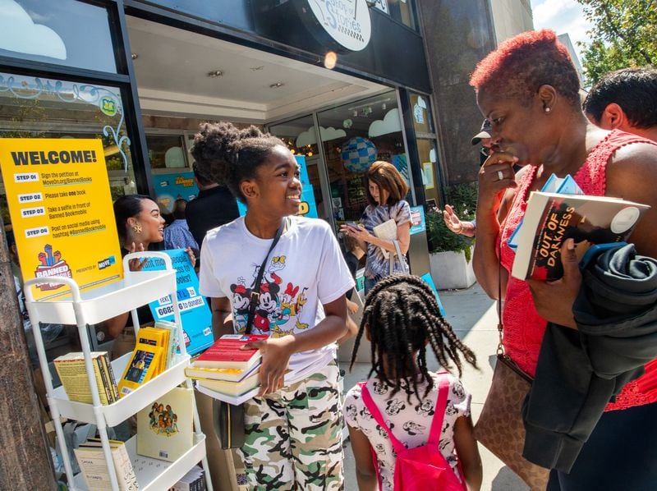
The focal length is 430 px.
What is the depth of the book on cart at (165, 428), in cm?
192.5
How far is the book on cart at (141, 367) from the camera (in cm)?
174.9
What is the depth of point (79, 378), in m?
1.601
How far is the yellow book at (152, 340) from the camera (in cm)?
178.3
